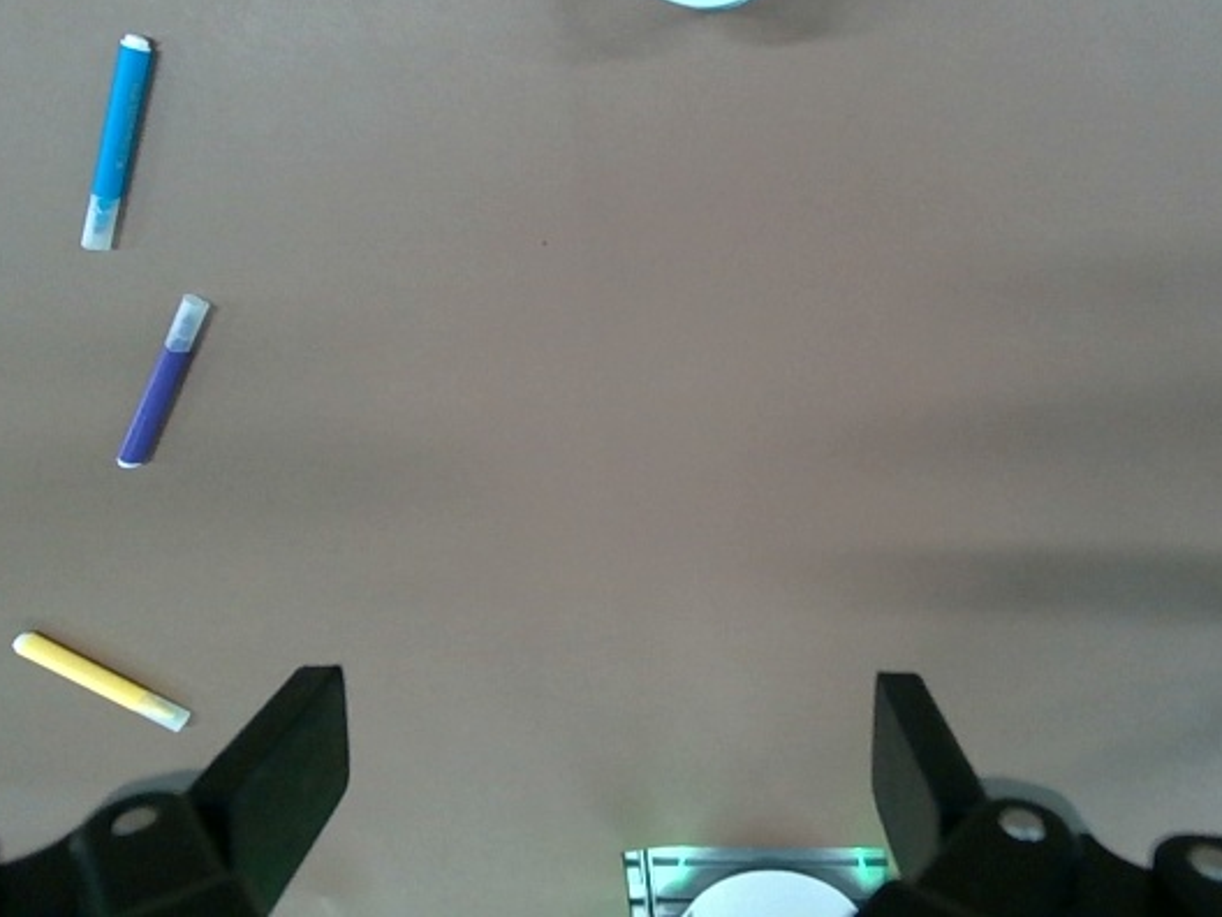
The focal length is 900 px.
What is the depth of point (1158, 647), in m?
0.593
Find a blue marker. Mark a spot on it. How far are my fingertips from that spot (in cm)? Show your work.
Where the fingertips would meet: at (620, 691), depth ≈ 16.4 cm
Blue marker: at (135, 54), depth ≈ 51.4 cm
Ahead = object depth - fingertip depth = 51.4 - 16.4 = 35.0 cm
Right of the fingertips ≈ -30.4 cm
Down from the fingertips ≈ -24.0 cm
Straight-line distance = √(ahead² + right² + down²) = √(35.0² + (-30.4)² + (-24.0)²) = 52.2 cm
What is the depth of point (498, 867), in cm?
69.1
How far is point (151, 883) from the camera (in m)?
0.095
